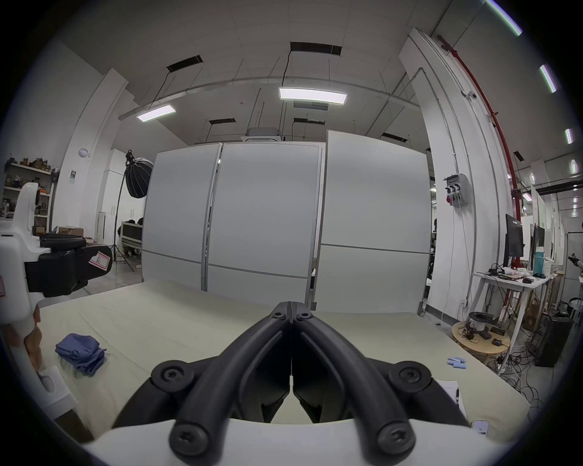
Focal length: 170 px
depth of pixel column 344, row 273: 141 cm.
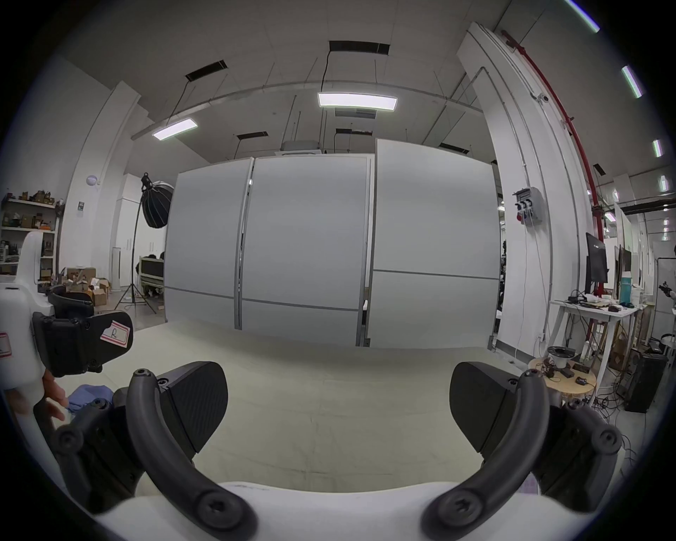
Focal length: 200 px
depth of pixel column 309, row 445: 36 cm.
